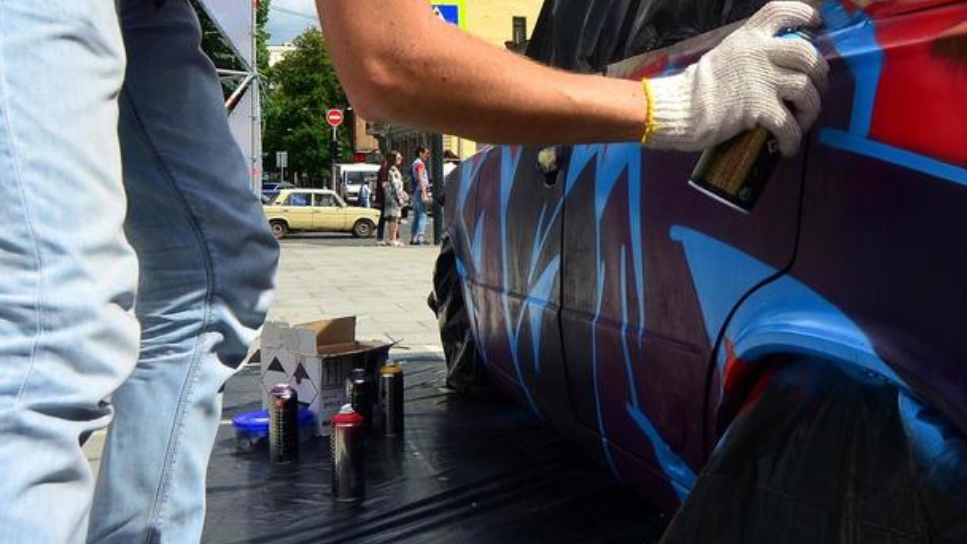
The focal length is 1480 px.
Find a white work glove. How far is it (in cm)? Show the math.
Pixel: (745, 85)
Endpoints: (643, 139), (815, 50)
Size in pixels = √((815 - 643)² + (139 - 50)²) = 194 px
Physical size ≈ 19.3 cm
Distance = focal length × physical size / size in pixels = 1480 × 19.3 / 194 = 147.2 cm
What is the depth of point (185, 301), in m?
1.74
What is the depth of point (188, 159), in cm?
172.4
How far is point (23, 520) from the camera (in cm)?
122.7
